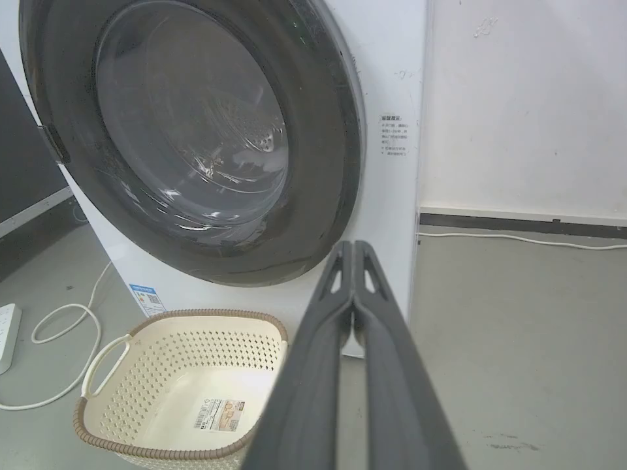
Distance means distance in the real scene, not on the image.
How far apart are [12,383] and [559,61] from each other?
143.0 cm

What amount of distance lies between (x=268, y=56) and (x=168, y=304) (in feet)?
1.924

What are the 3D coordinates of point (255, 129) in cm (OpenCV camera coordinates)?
(-8.2, -15.0, 46.3)

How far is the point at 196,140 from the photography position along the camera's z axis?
52.0cm

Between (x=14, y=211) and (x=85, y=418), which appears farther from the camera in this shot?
(x=14, y=211)

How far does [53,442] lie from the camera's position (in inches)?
24.02

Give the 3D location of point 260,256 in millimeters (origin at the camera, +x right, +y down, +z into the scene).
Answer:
(-76, 31, 474)

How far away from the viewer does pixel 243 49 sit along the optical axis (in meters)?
0.385

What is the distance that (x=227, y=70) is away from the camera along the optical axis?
42.0cm

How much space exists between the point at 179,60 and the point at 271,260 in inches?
11.72

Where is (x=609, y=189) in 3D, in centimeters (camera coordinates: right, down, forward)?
(79.3, -12.2, 76.9)

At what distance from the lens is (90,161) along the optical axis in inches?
20.40

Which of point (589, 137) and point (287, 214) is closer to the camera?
point (287, 214)

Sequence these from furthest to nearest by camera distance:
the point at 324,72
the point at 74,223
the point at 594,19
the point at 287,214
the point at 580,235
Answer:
the point at 74,223, the point at 580,235, the point at 594,19, the point at 287,214, the point at 324,72

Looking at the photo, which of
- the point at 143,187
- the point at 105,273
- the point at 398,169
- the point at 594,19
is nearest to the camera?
the point at 398,169

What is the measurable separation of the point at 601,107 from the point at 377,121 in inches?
28.09

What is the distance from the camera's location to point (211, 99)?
463mm

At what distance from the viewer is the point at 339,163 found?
34.6 cm

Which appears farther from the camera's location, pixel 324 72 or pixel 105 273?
pixel 105 273

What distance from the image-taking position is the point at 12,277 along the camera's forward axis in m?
1.110

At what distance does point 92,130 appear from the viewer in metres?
0.500

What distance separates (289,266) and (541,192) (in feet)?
2.571

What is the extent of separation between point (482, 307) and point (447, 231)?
12.26 inches
